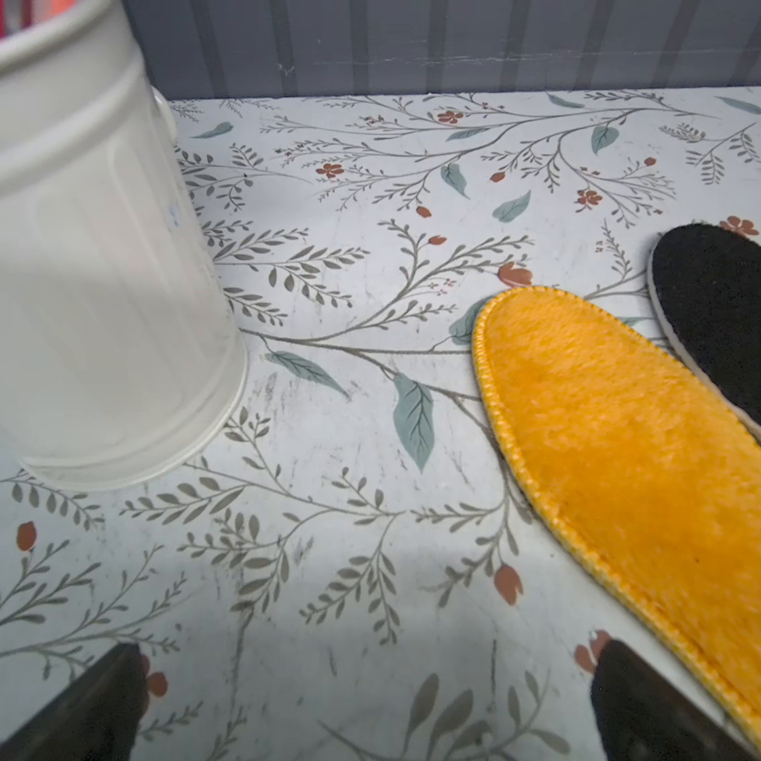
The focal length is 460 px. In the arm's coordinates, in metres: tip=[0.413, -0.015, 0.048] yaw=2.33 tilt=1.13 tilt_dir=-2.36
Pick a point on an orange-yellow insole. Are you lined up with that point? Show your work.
Orange-yellow insole: pixel (654, 487)
Spot straight below the gripper: (373, 692)
Offset right in the picture ~ 0.090 m
Offset up in the picture ~ 0.051 m
Picture right, in the arm's axes = (cos(yaw), sin(yaw)) = (cos(2.33), sin(2.33)) = (-0.688, 0.725)
Picture up, in the arm's axes = (-sin(yaw), cos(yaw)) = (-0.725, -0.688)
Move = offset right * picture right + offset up * picture up = 0.090 * (-0.688, 0.725) + 0.051 * (-0.725, -0.688) = (-0.099, 0.030) m
Target = tip + move = (0.413, -0.015) + (-0.099, 0.030) = (0.314, 0.015) m
Distance to move = sqrt((-0.099)**2 + 0.030**2) = 0.103 m
Lined up (within 0.02 m)? 0.103 >= 0.02, so no
